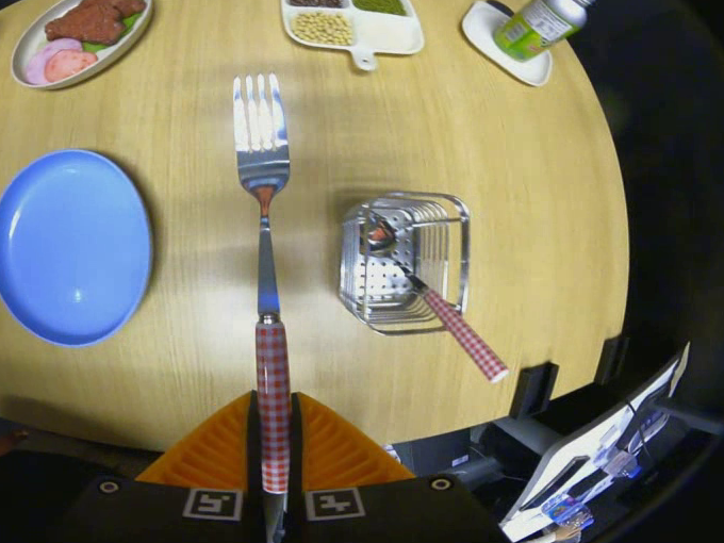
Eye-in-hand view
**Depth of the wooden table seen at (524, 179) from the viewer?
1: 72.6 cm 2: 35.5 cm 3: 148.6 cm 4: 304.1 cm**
2

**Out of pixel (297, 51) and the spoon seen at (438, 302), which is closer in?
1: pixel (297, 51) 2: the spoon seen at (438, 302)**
2

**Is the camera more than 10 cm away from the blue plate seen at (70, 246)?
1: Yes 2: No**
1

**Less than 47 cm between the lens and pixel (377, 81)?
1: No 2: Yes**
2

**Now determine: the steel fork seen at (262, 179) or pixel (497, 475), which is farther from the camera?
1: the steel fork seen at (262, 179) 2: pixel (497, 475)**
2

